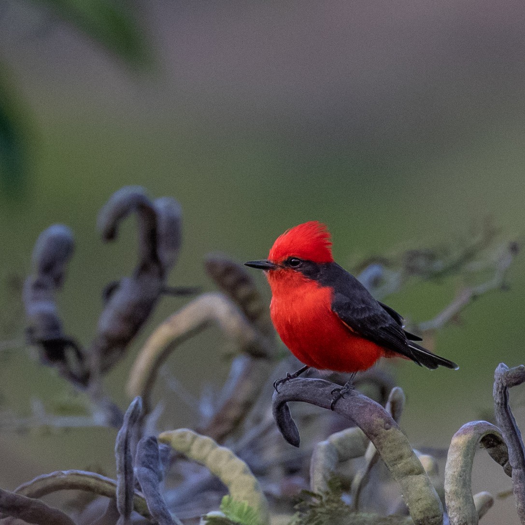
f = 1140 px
> Camera distance of the pale green pod at (78, 484)? Answer in meters.
The pale green pod at (78, 484) sits about 0.561 metres away.
